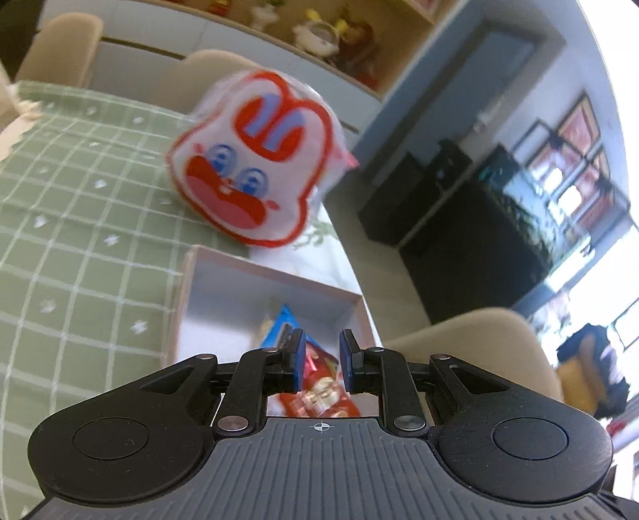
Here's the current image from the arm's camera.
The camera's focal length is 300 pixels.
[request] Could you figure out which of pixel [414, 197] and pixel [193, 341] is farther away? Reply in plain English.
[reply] Ranking pixel [414, 197] and pixel [193, 341] by depth, the farther comes out as pixel [414, 197].
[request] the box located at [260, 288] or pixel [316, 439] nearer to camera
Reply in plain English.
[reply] Comparing how far the box located at [260, 288] and pixel [316, 439] are from the camera, the nearer is pixel [316, 439].
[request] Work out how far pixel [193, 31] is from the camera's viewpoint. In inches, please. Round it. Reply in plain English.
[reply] Relative to the camera, pixel [193, 31] sits at a depth of 33 inches.
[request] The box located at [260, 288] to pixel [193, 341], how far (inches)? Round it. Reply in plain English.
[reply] Pixel [193, 341] lies at a distance from the box located at [260, 288] of about 3 inches.
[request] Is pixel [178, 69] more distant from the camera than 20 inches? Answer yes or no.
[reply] yes
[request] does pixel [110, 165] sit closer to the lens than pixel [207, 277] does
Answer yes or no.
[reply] no
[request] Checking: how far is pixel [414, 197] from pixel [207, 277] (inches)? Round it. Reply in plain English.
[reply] Straight-line distance, pixel [414, 197] to pixel [207, 277]: 83 inches.
